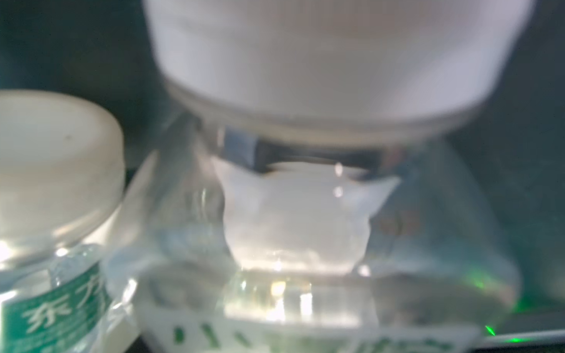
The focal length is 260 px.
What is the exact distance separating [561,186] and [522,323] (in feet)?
0.269

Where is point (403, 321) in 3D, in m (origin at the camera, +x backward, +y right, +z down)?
(-0.074, 0.033, 0.036)

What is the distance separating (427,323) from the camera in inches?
4.30

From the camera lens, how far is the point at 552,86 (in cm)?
6.3

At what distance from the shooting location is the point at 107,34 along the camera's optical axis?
6.5cm

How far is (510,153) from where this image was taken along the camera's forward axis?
0.076m

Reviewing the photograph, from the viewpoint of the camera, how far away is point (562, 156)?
75mm

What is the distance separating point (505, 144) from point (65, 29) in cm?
12.5

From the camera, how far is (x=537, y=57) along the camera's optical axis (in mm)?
59

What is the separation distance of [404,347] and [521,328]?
0.108 meters

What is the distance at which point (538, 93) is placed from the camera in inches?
2.53

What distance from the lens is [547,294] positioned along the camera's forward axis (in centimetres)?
11.6

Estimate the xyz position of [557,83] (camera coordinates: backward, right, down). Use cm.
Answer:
(-6.2, 6.8, -2.2)

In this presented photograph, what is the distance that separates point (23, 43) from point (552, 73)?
0.452 ft

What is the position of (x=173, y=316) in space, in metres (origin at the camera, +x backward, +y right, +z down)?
(-0.078, -0.031, 0.037)

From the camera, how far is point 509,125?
7.0 centimetres
